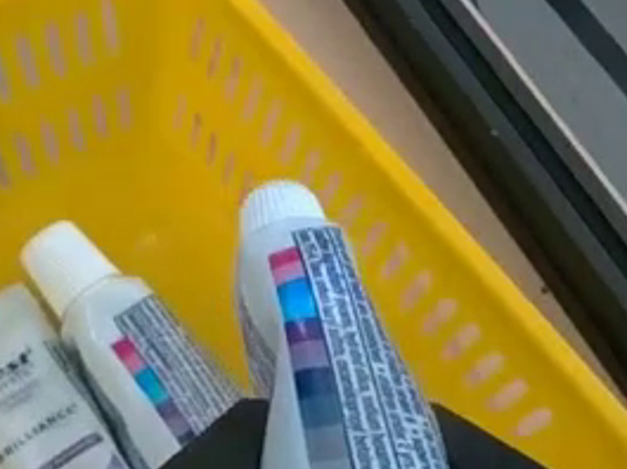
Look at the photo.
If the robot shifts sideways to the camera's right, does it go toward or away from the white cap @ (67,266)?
away from
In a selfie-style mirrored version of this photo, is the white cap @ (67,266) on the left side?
no
